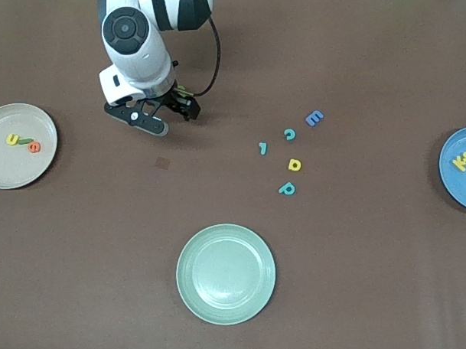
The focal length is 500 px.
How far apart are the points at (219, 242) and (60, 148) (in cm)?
41.3
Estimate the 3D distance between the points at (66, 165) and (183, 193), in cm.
26.7
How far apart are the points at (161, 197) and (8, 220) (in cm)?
32.8
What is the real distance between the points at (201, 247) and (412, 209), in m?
0.46
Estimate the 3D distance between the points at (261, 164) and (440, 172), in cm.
39.2
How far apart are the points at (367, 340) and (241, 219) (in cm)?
34.8
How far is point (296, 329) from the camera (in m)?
1.00
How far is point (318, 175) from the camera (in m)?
1.10
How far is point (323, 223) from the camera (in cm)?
106.7
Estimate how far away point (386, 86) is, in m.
1.17
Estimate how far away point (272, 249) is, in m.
1.04
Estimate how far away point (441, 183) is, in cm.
108.7
